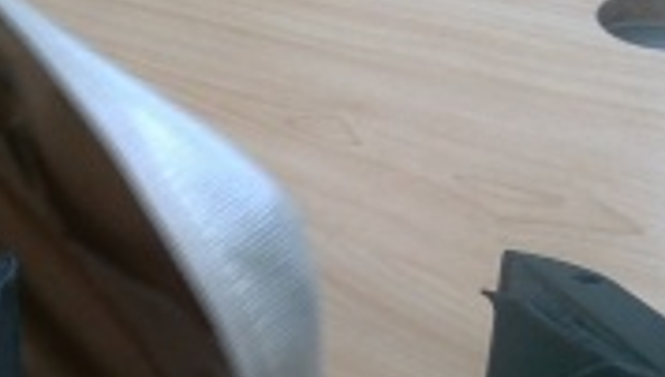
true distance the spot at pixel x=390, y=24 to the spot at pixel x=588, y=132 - 11 cm
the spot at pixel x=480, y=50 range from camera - 36 cm
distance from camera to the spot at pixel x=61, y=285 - 24 cm
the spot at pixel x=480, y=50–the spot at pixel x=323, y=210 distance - 12 cm
